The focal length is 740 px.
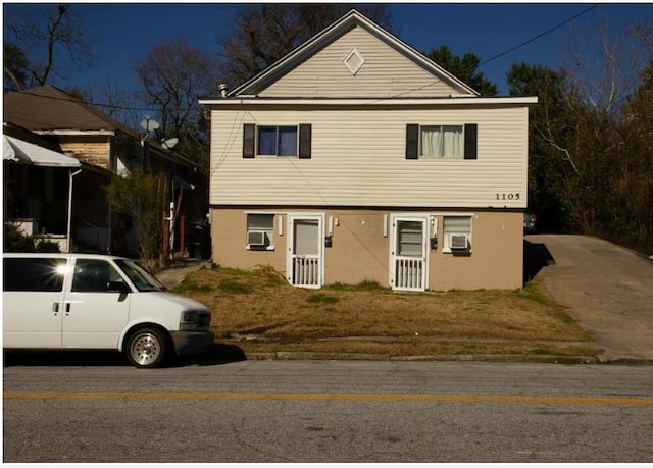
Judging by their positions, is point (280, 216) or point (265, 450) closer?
point (265, 450)

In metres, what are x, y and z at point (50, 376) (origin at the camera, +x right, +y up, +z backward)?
(-3.85, -1.99, -10.34)

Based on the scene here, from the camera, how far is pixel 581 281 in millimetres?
21469

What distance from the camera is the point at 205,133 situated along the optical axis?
179ft

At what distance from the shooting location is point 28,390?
30.3 ft

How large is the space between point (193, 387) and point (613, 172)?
110 ft

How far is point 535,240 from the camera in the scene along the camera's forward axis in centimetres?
3083

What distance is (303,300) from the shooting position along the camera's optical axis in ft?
60.1

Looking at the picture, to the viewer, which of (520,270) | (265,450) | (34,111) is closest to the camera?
(265,450)

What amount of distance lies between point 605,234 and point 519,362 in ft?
75.6

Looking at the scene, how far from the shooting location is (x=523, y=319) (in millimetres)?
16672

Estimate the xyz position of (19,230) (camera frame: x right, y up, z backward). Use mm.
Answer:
(-8269, 83, -19984)

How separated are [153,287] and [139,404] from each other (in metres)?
3.79

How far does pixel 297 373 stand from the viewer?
1101cm

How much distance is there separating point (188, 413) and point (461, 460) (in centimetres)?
312

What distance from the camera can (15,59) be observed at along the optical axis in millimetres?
46344

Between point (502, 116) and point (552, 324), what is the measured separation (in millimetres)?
7777

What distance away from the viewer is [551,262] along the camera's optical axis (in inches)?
968

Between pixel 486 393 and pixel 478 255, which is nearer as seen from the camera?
pixel 486 393

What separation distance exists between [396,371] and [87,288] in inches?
192

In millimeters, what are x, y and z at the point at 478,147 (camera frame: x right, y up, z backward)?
(4479, 2564, -21906)

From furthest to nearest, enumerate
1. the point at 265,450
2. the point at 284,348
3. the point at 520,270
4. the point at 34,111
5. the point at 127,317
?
1. the point at 34,111
2. the point at 520,270
3. the point at 284,348
4. the point at 127,317
5. the point at 265,450

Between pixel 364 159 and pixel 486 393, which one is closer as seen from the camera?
pixel 486 393
